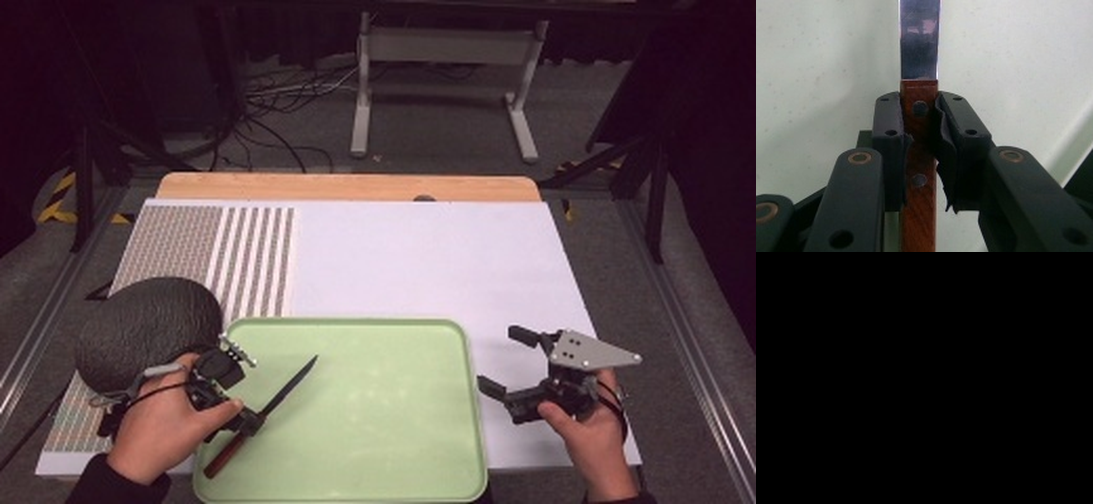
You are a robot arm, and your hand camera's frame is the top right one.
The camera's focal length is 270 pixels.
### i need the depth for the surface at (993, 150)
About 7.9 cm from the camera.

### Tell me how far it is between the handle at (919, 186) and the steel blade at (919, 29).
They're about 5.5 cm apart.

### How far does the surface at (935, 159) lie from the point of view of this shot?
I'd say 9.9 cm.

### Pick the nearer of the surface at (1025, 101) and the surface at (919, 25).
The nearer one is the surface at (919, 25).

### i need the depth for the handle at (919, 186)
About 10.1 cm.

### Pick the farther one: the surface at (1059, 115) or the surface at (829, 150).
the surface at (1059, 115)

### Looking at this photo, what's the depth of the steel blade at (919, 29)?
It's roughly 9.2 cm from the lens.

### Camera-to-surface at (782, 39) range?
It's roughly 9.8 cm from the lens.

